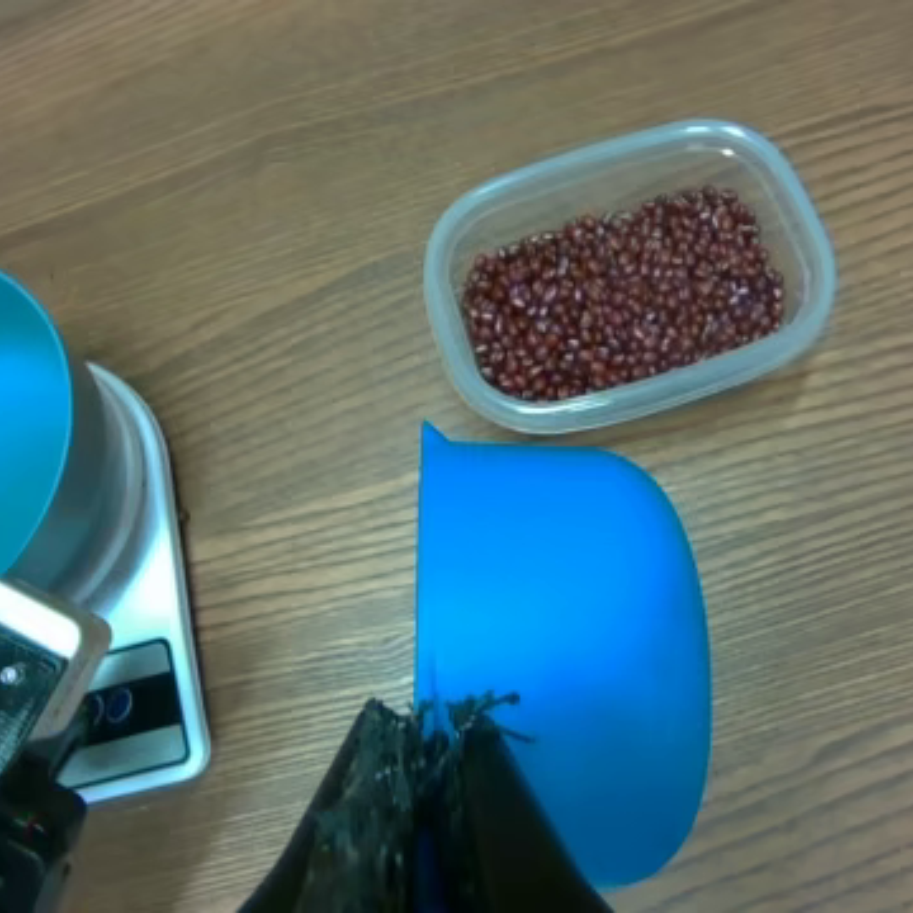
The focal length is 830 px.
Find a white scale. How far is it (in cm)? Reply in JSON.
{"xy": [145, 751], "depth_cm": 36.3}
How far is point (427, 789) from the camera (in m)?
0.075
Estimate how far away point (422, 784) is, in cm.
7.6
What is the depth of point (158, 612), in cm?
37.5
